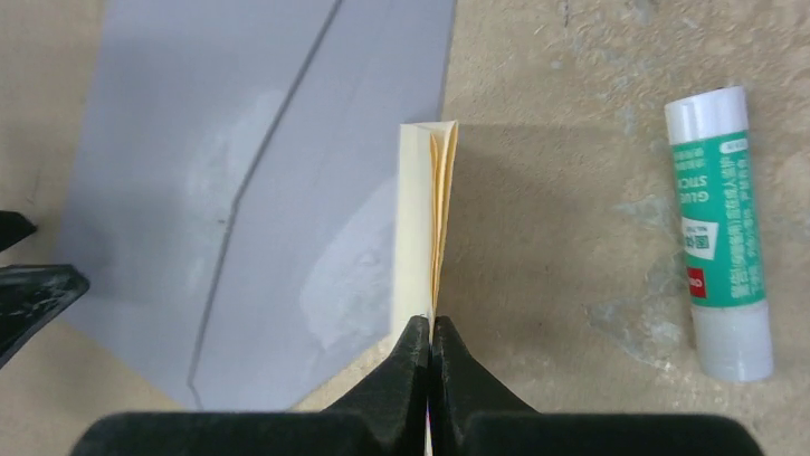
At full length, the glue stick at pixel (707, 123) measures close to 0.081 m.
From where the picture was taken, the glue stick at pixel (707, 123) is about 0.129 m away.
